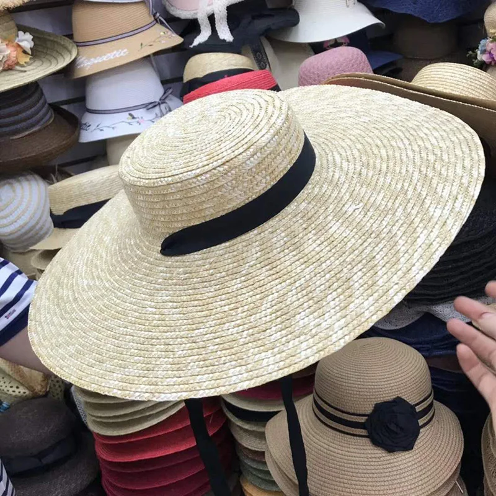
**Question:** Depth to the point at [186, 347], please.
**Answer:** I'd estimate 83.5 cm.

**Question:** Find the distance between the wide-brim beige hat at [264, 265] and the camera.
**Answer:** Around 85.5 cm.

**Question:** Distance between the straw hat crown at [209, 159] and the wide-brim beige hat at [264, 265] please
**Answer:** About 12.5 cm apart.

**Question:** The straw hat crown at [209, 159] is less than 100 cm from camera, true? Yes or no?
**Answer:** Yes.

**Question:** depth from camera for the point at [381, 252]
**Answer:** Around 83.0 cm.

**Question:** Depth of the point at [129, 274] from the viewer?
**Answer:** 93.0 cm, roughly.

**Question:** What distance separates the point at [348, 99] from the camera?
**Answer:** 101.7 cm from the camera.

